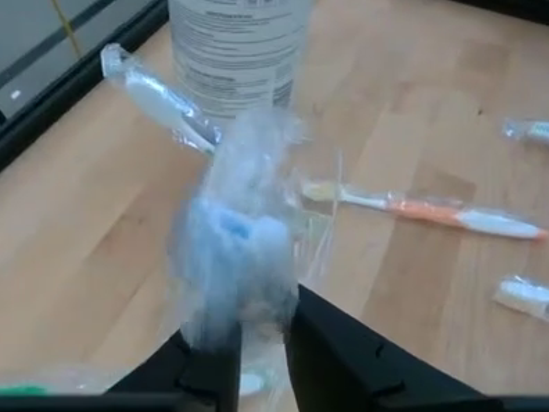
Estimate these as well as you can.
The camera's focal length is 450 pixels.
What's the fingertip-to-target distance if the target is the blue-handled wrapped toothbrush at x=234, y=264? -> 2.6cm in a straight line.
